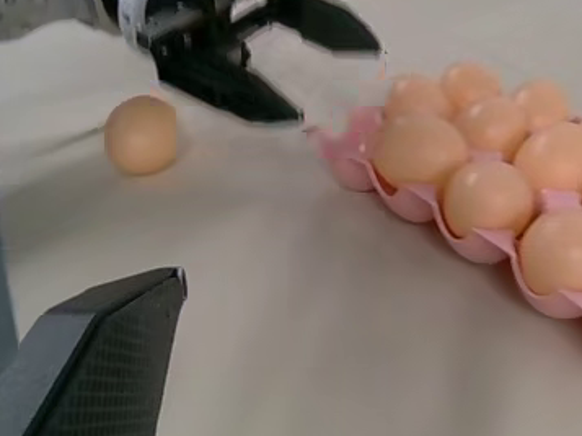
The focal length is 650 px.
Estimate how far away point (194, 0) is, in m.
0.31
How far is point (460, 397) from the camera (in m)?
0.25
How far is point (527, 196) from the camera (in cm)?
30.0
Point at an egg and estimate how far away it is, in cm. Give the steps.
Location: (568, 249)
Edges: (566, 211), (570, 290)
Span in pixels = √((570 − 566)² + (290 − 211)²) = 79 px
Real span ≈ 3.4 cm
Distance from the camera = focal length × real span ÷ span in pixels = 650 × 3.4 ÷ 79 = 28.0 cm
